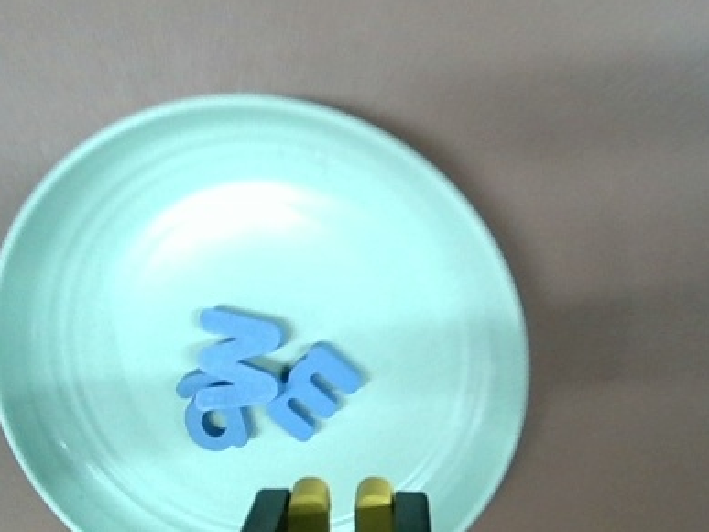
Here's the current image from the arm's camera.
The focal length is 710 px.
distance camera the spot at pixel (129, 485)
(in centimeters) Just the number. 29.4
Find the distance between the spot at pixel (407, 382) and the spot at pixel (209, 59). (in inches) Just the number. 5.6
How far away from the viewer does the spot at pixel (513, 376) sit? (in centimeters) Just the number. 25.4
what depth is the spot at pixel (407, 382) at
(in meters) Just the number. 0.277
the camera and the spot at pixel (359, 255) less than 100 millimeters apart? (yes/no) No
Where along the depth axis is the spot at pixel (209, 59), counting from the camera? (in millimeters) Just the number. 263
